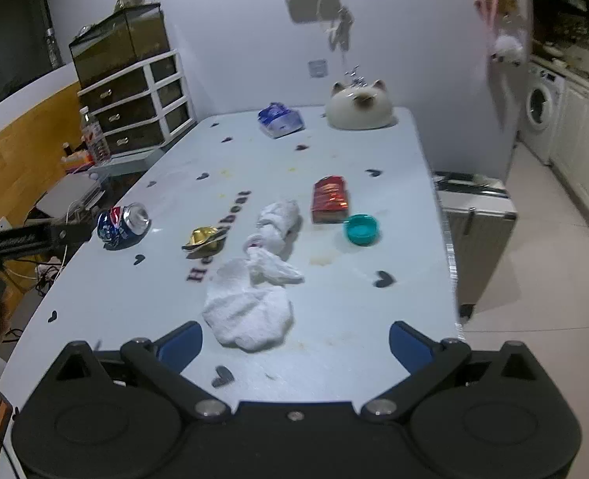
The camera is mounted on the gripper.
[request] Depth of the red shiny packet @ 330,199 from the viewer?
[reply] about 0.448 metres
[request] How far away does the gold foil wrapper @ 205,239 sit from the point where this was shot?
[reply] about 0.432 metres
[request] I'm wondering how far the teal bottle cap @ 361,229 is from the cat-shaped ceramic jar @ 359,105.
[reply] about 0.389 metres
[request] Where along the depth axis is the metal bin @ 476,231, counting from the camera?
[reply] about 0.764 metres
